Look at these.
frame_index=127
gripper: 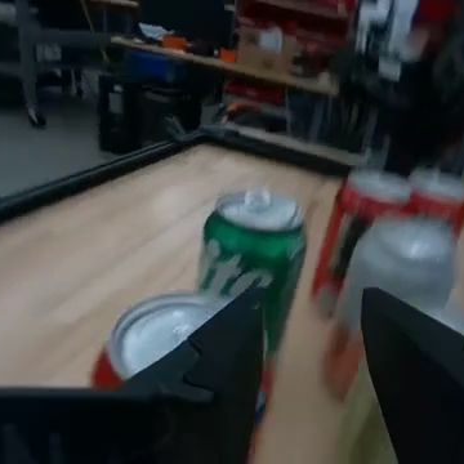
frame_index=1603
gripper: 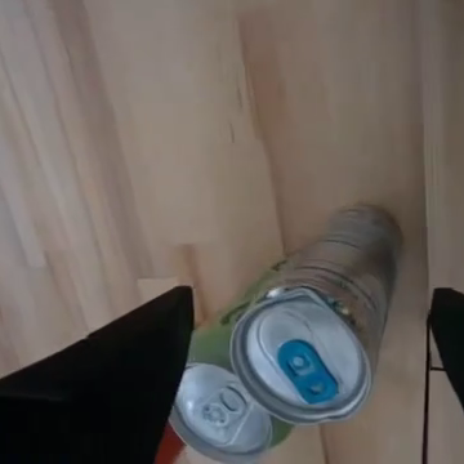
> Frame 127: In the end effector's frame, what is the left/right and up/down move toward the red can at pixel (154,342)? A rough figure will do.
Just 55 mm to the left and 31 mm down.
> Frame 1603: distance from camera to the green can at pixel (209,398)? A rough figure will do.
It's 187 mm away.
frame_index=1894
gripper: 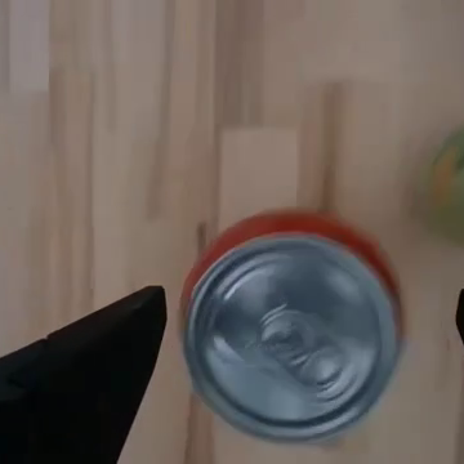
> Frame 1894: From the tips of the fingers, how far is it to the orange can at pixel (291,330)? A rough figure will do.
That's about 9 mm.
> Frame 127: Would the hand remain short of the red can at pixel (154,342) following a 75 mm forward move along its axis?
no
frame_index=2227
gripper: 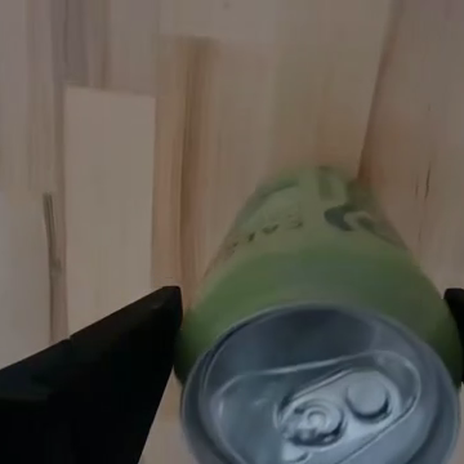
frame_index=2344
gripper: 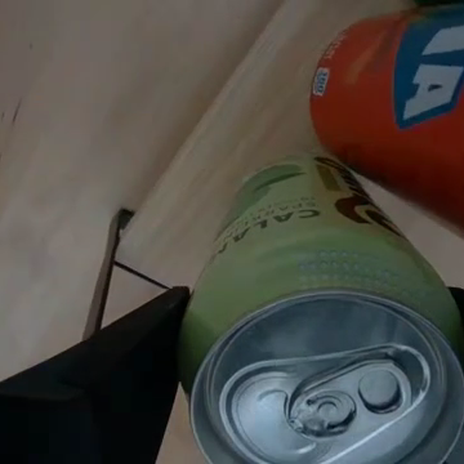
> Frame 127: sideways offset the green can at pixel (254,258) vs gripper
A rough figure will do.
Probably 25 mm to the left.
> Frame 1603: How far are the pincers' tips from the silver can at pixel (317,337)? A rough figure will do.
Looks like 40 mm.
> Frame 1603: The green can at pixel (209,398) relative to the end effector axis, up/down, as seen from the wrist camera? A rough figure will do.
Go 77 mm down.
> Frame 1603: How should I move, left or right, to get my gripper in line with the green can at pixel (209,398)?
Hmm, left.
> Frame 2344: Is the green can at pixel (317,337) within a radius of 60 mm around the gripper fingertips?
yes
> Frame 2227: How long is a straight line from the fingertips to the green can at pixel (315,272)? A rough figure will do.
Approximately 28 mm.
